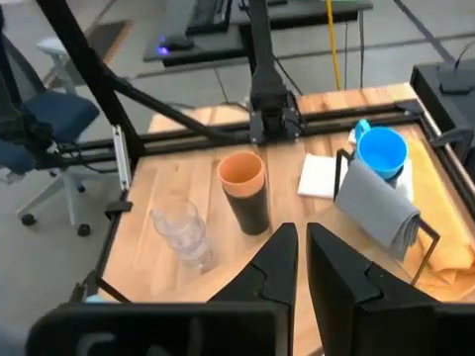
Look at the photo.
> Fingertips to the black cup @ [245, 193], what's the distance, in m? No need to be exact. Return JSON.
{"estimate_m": 0.43}
